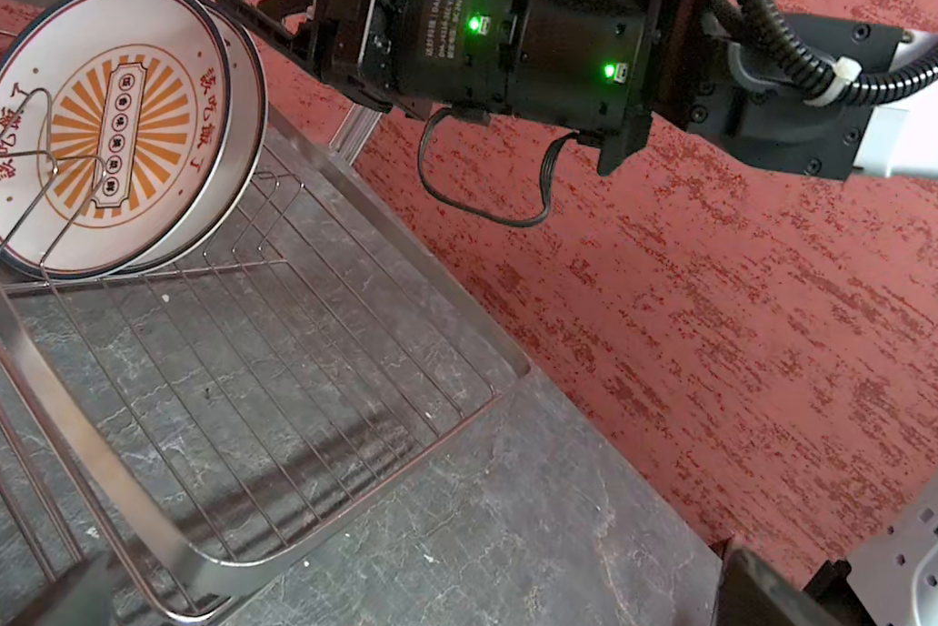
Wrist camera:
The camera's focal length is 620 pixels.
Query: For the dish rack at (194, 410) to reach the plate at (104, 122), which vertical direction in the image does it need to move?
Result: up
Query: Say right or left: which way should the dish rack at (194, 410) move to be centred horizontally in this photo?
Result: right
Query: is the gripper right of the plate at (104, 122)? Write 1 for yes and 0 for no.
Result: 1
